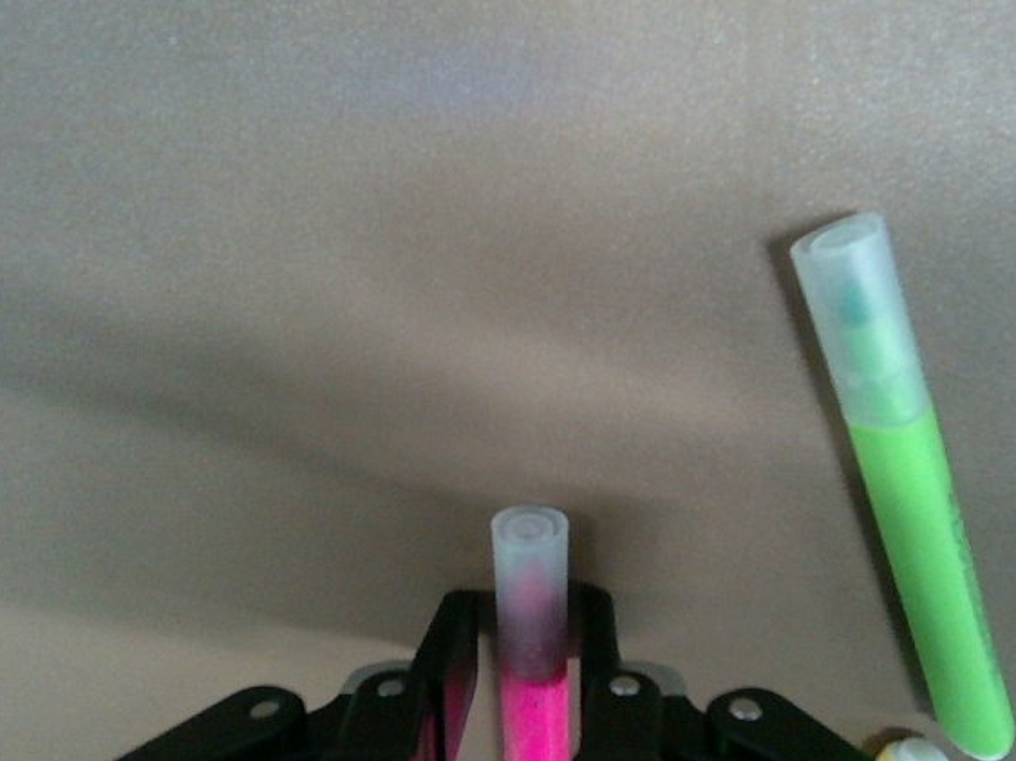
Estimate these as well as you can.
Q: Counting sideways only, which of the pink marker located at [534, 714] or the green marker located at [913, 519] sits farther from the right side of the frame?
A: the pink marker
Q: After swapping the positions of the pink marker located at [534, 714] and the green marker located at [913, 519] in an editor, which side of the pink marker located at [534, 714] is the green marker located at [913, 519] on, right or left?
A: left
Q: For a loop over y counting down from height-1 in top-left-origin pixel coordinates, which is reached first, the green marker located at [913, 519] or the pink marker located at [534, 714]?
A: the pink marker
